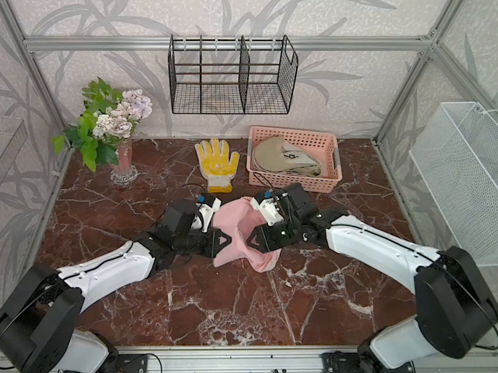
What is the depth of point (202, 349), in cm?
79.5
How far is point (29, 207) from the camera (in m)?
1.029
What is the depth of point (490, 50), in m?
0.799
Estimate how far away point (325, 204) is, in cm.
106.1
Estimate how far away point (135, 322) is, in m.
0.824
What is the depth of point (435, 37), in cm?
93.6
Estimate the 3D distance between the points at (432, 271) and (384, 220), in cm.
60.7
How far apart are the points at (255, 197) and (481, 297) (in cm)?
46.8
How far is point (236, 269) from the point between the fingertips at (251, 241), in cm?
10.3
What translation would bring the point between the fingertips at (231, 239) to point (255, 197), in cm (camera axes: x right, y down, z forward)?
5.9, -10.7, -0.9
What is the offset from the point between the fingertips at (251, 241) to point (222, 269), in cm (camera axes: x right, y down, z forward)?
-7.4, 8.8, 4.4
